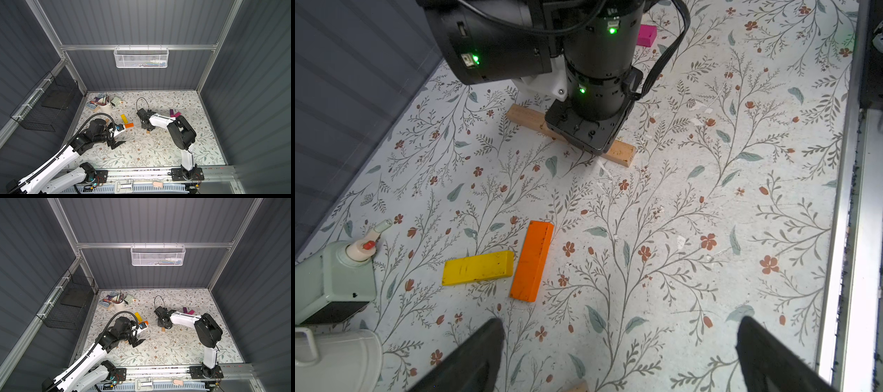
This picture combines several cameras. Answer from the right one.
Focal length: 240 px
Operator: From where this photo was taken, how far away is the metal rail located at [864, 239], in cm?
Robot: Estimated at 24.1 centimeters.
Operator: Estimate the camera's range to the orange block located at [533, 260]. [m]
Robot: Somewhere near 0.287 meters.
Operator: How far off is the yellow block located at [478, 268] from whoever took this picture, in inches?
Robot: Around 11.7 inches.
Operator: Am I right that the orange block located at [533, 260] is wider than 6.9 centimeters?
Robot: no
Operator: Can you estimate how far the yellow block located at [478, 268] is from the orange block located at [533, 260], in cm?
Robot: approx 7.3 centimeters
